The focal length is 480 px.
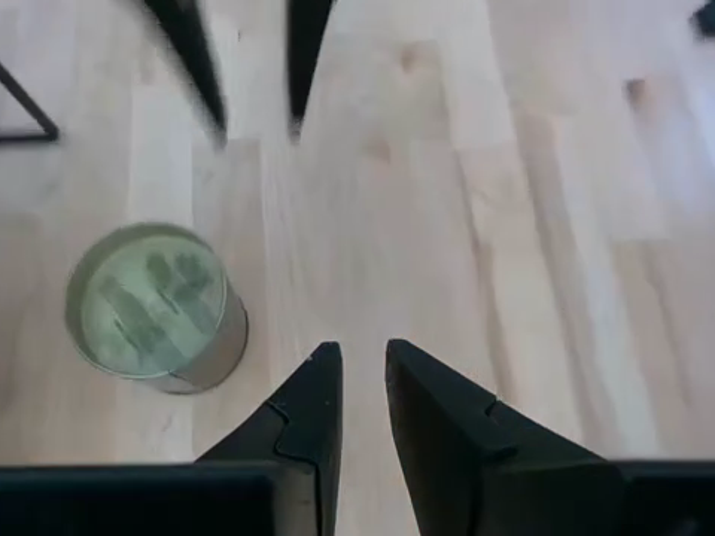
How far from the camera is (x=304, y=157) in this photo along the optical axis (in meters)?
0.350

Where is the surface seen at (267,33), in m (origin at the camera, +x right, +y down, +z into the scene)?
(-0.073, -0.190, 0.385)

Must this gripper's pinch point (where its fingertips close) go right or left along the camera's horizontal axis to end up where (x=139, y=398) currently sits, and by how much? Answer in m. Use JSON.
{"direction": "left", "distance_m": 0.135}

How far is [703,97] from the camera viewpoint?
400mm

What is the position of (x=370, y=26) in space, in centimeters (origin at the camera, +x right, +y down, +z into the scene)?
(0.9, -19.7, 39.6)

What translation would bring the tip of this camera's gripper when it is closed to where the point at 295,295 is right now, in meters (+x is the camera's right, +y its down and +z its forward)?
(-0.042, -0.002, 0.206)

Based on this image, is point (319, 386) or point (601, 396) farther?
point (601, 396)

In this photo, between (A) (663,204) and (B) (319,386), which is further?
(A) (663,204)

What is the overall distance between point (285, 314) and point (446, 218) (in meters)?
0.131

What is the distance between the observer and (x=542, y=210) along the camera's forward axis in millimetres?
354

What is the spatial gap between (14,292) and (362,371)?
23.5cm

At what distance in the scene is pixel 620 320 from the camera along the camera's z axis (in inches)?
13.06

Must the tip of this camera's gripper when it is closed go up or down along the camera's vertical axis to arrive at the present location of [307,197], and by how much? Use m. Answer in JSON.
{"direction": "up", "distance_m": 0.070}

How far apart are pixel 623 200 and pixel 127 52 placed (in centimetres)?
39.2

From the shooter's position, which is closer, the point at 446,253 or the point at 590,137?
the point at 446,253

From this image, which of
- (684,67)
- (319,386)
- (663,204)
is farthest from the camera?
(684,67)

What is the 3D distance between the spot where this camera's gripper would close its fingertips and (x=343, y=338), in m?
0.202

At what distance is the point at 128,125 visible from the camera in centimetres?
34.6

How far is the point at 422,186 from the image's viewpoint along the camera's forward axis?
1.152 ft

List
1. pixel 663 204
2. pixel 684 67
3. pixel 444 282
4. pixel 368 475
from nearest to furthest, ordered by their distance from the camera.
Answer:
pixel 368 475 → pixel 444 282 → pixel 663 204 → pixel 684 67

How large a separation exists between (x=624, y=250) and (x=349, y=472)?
0.240 meters

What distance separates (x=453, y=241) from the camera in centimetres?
33.9

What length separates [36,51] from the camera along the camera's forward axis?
361 millimetres

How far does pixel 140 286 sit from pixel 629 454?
11.82 inches

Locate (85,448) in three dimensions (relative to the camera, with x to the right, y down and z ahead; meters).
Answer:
(-0.162, 0.108, 0.272)

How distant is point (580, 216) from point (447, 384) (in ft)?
1.025

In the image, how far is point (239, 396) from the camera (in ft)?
0.955
